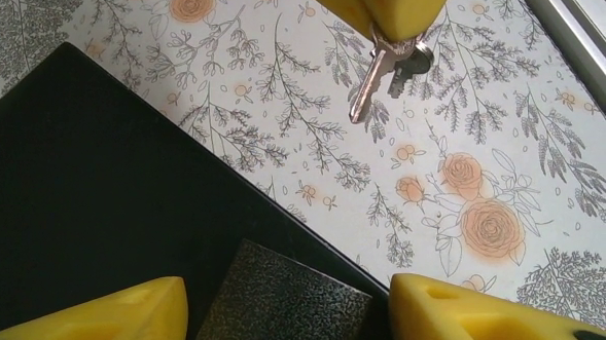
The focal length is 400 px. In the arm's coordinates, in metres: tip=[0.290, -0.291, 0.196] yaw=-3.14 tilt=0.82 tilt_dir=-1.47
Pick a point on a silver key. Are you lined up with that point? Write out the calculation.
Silver key: pixel (387, 53)
Going straight down, the gripper lands at: (288, 293)
Offset right in the image ≈ 0.029 m
Offset up in the image ≈ 0.065 m
Image right, in the arm's axes = (cos(yaw), sin(yaw)) = (cos(-3.14), sin(-3.14)) = (-1.000, -0.002)
Image up, in the arm's axes = (-sin(yaw), cos(yaw)) = (0.002, -1.000)
Move = offset right × image right + offset up × image up = 0.029 × (-1.000, -0.002) + 0.065 × (0.002, -1.000) = (-0.029, -0.065) m
Target = tip + move = (0.290, -0.291) + (-0.029, -0.065) = (0.261, -0.356) m
Length of the move = √((-0.029)² + (-0.065)²) = 0.071 m
Lined up (within 0.02 m)? 0.071 ≥ 0.02, so no
